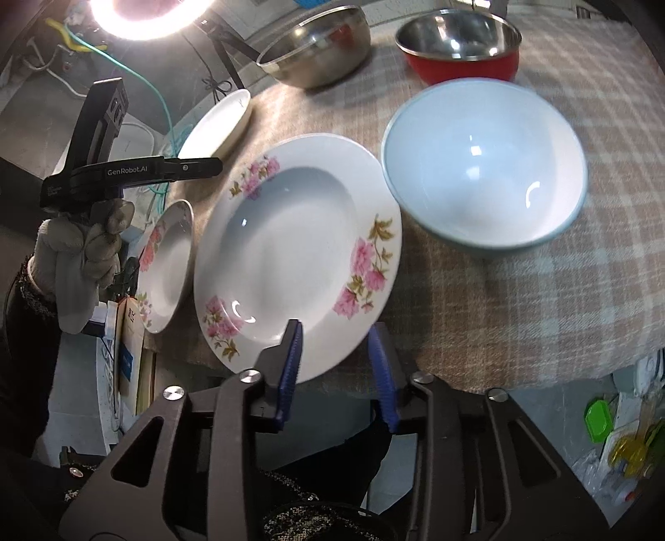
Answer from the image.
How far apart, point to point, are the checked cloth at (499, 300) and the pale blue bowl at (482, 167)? My estimate is 8.5 centimetres.
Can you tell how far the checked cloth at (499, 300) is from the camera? 12.9 centimetres, roughly.
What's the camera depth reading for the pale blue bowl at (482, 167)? 13.8 centimetres or so.
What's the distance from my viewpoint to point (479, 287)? About 13.7 centimetres from the camera.
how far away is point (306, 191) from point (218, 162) Somewhere around 9.3 centimetres.
